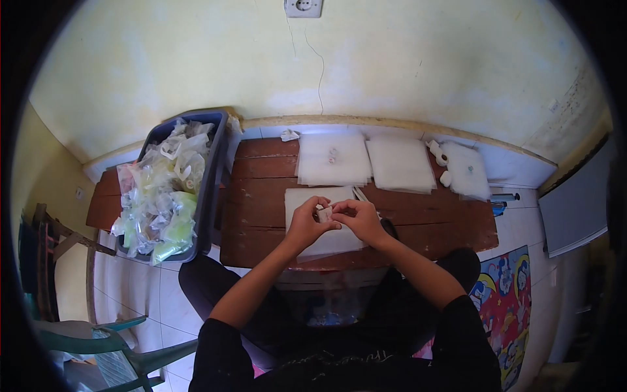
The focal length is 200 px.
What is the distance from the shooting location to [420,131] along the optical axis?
0.65 metres

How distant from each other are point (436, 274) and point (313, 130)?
0.56m

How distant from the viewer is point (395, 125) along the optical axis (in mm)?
647

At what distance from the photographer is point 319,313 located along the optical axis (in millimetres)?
723

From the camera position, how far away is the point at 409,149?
2.138 feet

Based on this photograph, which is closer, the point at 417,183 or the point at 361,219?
the point at 361,219

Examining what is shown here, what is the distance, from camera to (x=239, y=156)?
644mm

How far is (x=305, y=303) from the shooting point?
28.70 inches

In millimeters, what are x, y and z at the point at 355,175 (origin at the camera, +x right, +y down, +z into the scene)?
(119, -85, 600)

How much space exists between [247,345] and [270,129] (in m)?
0.65

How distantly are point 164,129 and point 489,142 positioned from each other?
137.5 cm

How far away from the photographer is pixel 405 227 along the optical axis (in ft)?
1.83

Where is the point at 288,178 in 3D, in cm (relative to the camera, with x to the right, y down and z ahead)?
(-8.6, -7.8, 60.7)

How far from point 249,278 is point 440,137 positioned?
2.627 feet

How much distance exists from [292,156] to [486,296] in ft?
3.93

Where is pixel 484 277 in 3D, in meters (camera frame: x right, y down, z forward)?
(0.918, 0.407, 0.749)

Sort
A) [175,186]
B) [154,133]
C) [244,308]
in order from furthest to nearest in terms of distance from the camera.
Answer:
1. [154,133]
2. [175,186]
3. [244,308]

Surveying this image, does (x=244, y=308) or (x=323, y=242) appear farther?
(x=323, y=242)

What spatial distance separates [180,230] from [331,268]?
391mm

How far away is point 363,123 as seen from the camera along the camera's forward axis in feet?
2.09

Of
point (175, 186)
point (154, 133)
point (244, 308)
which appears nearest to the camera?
point (244, 308)

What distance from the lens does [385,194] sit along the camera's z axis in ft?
1.93
